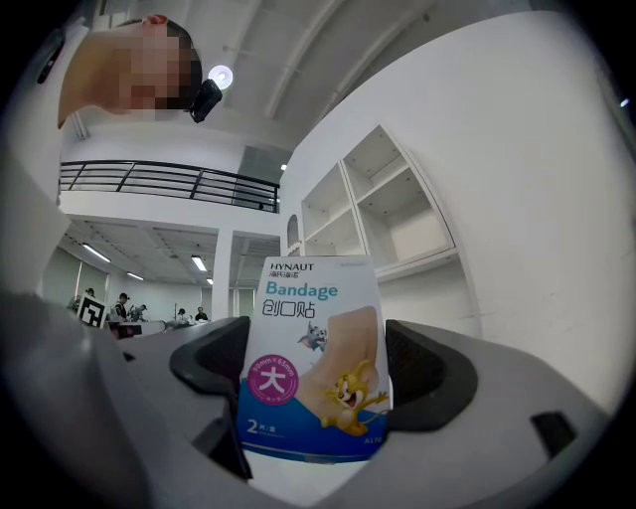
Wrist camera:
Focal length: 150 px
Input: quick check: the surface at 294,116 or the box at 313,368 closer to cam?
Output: Should be the box at 313,368.
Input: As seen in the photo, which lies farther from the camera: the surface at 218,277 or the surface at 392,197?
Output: The surface at 218,277, it's more distant.
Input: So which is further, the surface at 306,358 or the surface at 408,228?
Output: Looks like the surface at 408,228.
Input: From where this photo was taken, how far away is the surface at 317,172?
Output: 61 inches from the camera.
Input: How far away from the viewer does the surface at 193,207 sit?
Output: Roughly 75 inches.
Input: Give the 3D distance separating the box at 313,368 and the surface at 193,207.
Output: That's roughly 108 inches.
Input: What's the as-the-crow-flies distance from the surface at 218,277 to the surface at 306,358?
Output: I get 87 inches.
